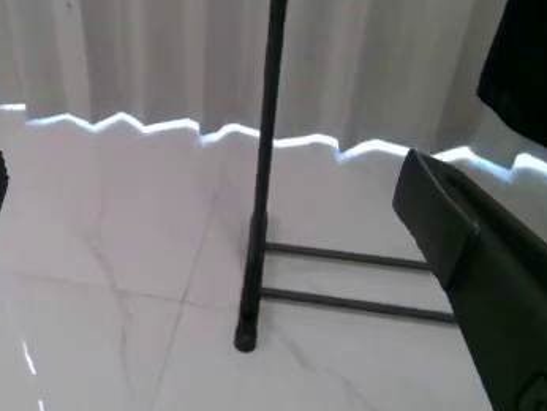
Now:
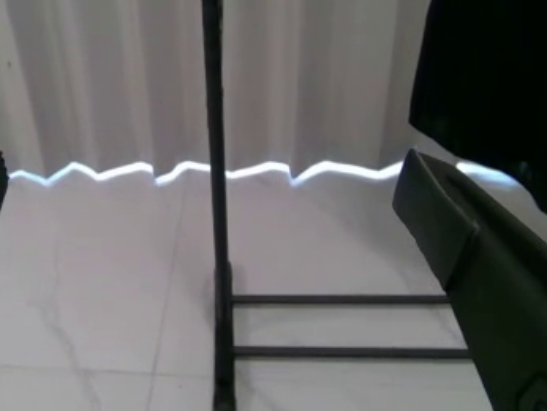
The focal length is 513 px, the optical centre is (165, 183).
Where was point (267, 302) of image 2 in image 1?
[299, 253]
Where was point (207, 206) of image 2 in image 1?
[252, 167]
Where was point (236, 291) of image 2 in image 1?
[269, 239]
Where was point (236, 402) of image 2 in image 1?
[257, 335]
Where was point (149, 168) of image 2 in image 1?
[195, 126]
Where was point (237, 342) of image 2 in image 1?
[265, 284]
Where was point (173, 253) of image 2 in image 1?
[211, 200]
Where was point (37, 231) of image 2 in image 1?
[85, 165]
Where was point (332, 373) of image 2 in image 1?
[351, 324]
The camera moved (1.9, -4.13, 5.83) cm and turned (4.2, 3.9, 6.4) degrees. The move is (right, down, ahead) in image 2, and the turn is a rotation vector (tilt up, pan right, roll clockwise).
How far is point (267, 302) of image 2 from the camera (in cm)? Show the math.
Same point in image 1: (299, 253)
Lens distortion: small
Corrected for the turn = (299, 253) rotated by (-4.2, -3.9, -6.4) degrees = (273, 277)
Parallax in y = 277 - 302 = -25 px
Pixels from centre = 277 - 183 = 94 px
Depth = (focal length × move down - pixels from centre × move ahead) / parallax = (513 × (-4.13) - 94 × 5.83) / (-25) = (-2118.69 - 548.02) / (-25) = -2666.71 / (-25) = 106.7 cm
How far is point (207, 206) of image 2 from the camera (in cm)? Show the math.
Same point in image 1: (252, 167)
Lens distortion: small
Corrected for the turn = (252, 167) rotated by (-4.2, -3.9, -6.4) degrees = (216, 197)
Parallax in x = 216 - 207 = 9 px, too small to triangulate
Estimated depth ≈ 137.7 cm
